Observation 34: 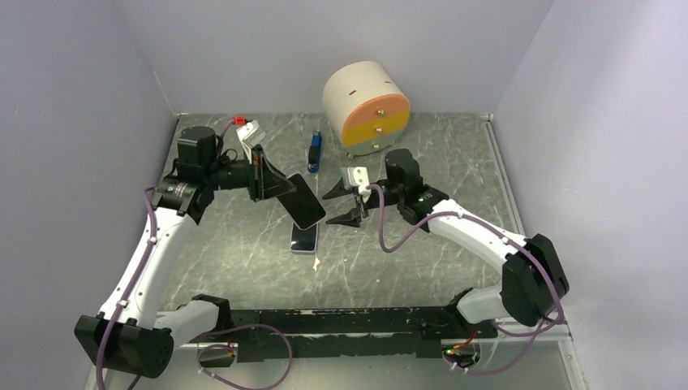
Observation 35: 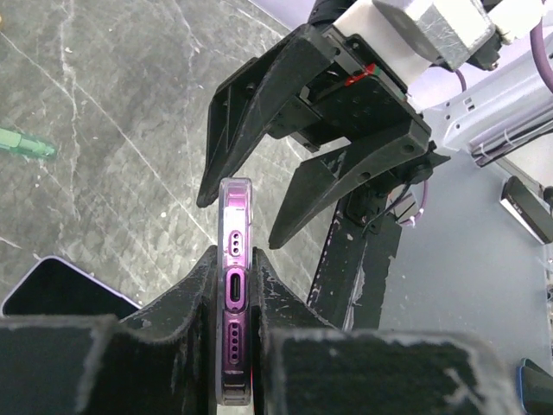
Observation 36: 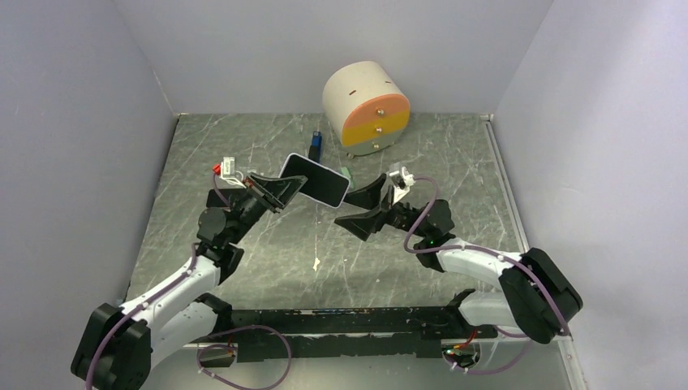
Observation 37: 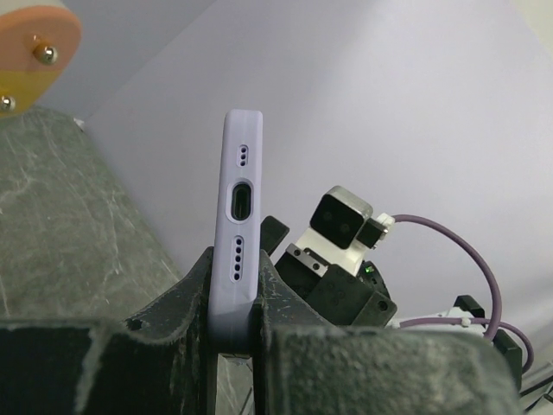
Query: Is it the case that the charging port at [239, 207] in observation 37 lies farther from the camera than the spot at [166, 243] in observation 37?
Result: no
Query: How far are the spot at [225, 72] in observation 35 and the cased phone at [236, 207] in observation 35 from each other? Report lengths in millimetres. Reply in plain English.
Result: My estimate is 544 mm.
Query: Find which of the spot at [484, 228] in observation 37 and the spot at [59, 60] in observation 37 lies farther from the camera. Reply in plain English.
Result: Probably the spot at [484, 228] in observation 37.
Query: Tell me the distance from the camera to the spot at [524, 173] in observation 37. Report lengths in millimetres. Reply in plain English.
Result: Close to 769 mm.
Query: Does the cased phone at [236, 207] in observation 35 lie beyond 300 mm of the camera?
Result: no
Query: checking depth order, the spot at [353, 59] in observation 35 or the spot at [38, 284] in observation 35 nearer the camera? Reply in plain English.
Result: It's the spot at [353, 59] in observation 35.
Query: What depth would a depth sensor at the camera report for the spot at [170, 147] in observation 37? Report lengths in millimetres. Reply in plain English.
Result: 850 mm or so.
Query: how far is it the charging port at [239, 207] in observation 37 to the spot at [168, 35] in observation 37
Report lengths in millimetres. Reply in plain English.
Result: About 842 mm.
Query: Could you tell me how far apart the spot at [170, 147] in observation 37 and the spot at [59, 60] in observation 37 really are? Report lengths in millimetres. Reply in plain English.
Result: Just about 431 mm.
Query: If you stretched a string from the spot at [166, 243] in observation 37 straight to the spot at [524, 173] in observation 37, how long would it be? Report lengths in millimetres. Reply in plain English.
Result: Around 771 mm.
